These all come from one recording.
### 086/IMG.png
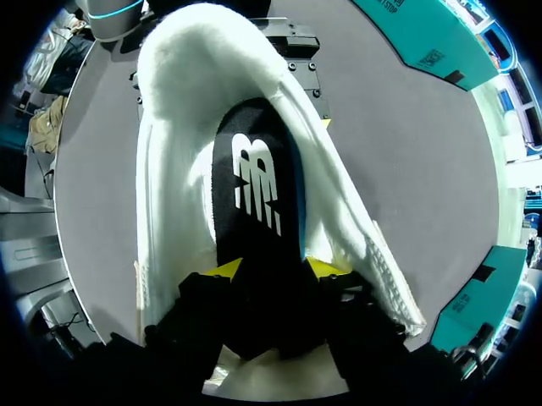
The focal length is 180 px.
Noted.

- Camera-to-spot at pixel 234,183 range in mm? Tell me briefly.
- About 106 millimeters.
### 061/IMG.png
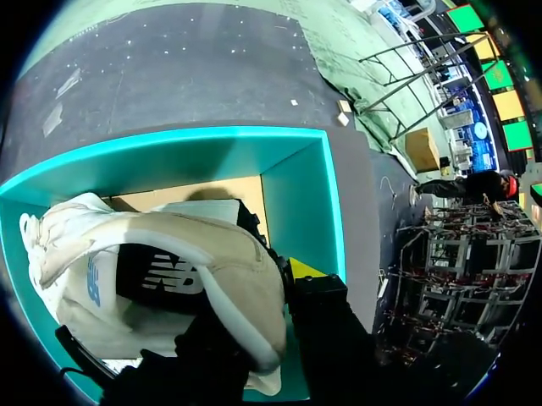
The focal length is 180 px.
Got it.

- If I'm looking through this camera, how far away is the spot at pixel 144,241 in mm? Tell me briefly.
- 66 millimeters or so.
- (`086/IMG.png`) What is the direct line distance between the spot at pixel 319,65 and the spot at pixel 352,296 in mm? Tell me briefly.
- Close to 204 millimeters.
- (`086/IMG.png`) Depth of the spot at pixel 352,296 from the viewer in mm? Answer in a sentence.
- I'd estimate 63 millimeters.
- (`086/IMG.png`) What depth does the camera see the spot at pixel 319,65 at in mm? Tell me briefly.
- Maybe 152 millimeters.
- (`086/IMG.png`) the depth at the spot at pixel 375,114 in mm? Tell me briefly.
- Looks like 152 millimeters.
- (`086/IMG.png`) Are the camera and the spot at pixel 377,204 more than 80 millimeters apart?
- yes
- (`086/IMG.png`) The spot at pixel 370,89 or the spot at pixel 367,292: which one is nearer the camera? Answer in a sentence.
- It's the spot at pixel 367,292.
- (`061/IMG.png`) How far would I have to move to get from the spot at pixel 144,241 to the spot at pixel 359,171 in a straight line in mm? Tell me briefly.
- 374 millimeters or so.
